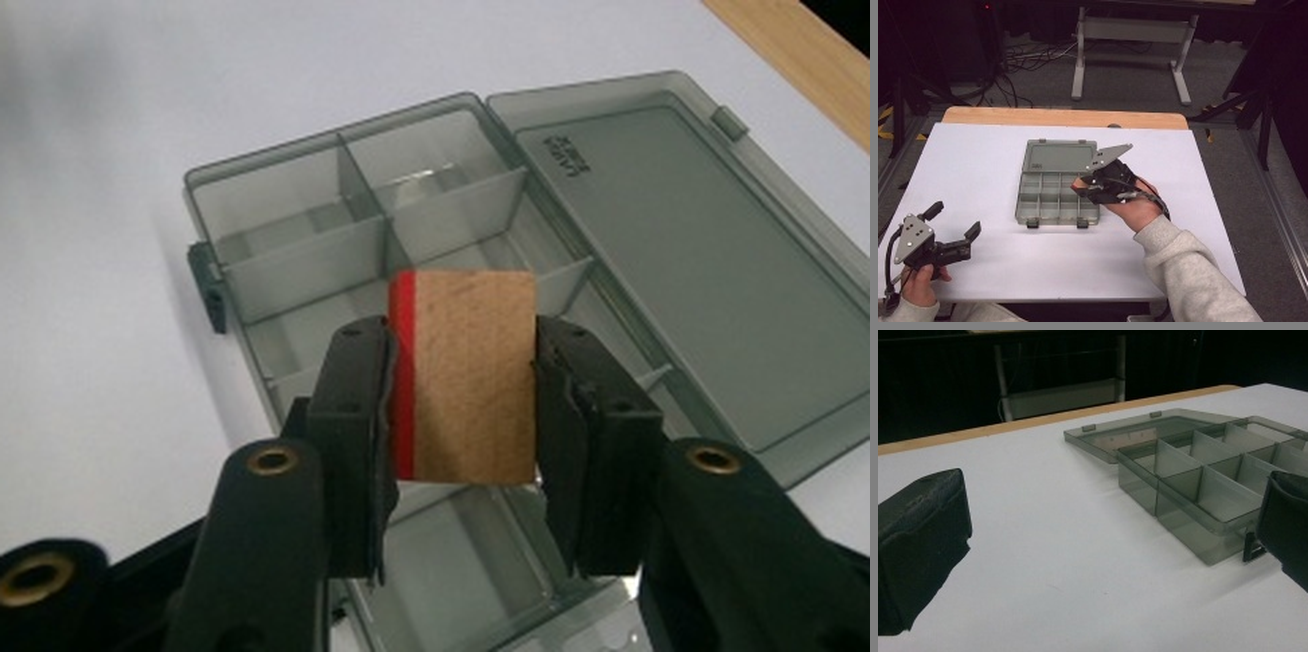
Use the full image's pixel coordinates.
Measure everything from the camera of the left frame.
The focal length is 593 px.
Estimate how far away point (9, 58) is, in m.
0.306
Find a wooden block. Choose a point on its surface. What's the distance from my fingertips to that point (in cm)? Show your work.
Where the fingertips would meet: at (456, 360), depth ~ 11.2 cm
Wooden block: at (461, 373), depth ~ 8.3 cm
Forward = object depth - fingertip depth = 8.3 - 11.2 = -2.9 cm
Right of the fingertips ~ -0.2 cm
Down from the fingertips ~ 0.0 cm
Straight-line distance = sqrt(forward**2 + right**2 + down**2) = sqrt((-2.9)**2 + (-0.2)**2 + 0.0**2) = 2.9 cm
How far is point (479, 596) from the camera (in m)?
0.200
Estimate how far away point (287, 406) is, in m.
0.191
